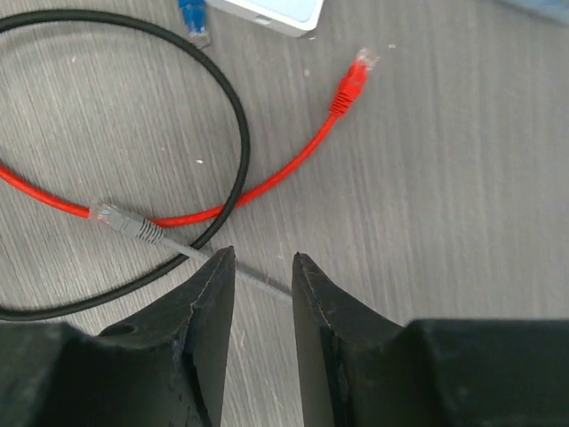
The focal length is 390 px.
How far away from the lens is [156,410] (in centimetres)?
5.8

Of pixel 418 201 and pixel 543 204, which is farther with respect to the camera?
pixel 543 204

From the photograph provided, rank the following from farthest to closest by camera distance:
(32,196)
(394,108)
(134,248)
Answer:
1. (394,108)
2. (134,248)
3. (32,196)

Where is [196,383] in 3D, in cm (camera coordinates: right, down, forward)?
(-1.8, 3.5, 7.7)

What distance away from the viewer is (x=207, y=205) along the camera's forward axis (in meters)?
0.253

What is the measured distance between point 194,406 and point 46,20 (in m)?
0.206

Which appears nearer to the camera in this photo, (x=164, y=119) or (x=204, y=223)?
(x=164, y=119)

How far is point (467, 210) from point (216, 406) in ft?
0.884

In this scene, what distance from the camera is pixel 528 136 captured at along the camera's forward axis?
1.034ft

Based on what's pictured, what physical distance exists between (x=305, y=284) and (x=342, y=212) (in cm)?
18.0

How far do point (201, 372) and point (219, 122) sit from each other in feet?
0.617

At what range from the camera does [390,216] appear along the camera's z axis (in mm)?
294

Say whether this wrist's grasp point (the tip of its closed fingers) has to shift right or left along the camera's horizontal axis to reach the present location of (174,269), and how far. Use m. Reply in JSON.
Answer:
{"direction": "left", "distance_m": 0.064}

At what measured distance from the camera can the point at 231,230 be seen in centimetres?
26.1

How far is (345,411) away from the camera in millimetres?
62

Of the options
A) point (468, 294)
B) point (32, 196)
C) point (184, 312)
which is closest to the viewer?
point (184, 312)

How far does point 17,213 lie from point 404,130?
26.1 cm

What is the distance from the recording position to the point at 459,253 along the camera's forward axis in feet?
1.050

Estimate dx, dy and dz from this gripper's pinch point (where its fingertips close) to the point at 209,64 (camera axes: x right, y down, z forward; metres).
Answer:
(-0.033, -0.102, 0.067)

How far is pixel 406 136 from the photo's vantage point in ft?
0.931

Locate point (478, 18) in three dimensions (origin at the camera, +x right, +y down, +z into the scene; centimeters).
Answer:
(13.9, -14.0, 28.1)

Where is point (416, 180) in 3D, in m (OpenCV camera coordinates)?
(0.099, -0.025, 0.294)

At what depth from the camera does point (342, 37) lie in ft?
0.838

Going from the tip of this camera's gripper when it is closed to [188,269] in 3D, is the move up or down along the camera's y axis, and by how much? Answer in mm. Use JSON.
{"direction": "down", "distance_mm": 20}

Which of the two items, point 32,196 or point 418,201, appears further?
point 418,201

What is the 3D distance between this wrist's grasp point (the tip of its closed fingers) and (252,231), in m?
0.117

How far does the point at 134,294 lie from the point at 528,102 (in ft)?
1.076
